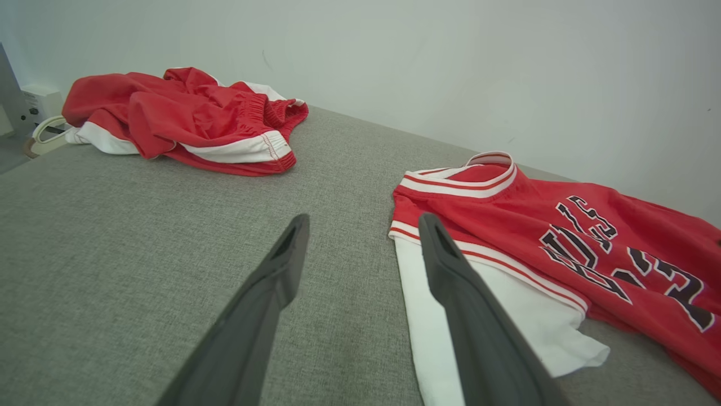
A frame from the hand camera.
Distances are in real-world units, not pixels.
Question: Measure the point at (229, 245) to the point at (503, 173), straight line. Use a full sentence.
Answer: Measured point to point, the point at (229, 245) and the point at (503, 173) are 24.5 cm apart.

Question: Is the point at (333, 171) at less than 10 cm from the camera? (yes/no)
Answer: no

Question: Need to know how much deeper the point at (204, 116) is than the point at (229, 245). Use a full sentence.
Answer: Along the optical axis, the point at (204, 116) is offset behind the point at (229, 245) by 9.9 cm.

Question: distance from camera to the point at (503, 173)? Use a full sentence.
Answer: The point at (503, 173) has a depth from the camera of 25.6 cm.

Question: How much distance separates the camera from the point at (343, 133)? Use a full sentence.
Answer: The range from the camera to the point at (343, 133) is 35.0 cm.

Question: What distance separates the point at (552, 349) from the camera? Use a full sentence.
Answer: From the lens, the point at (552, 349) is about 15.4 cm away.

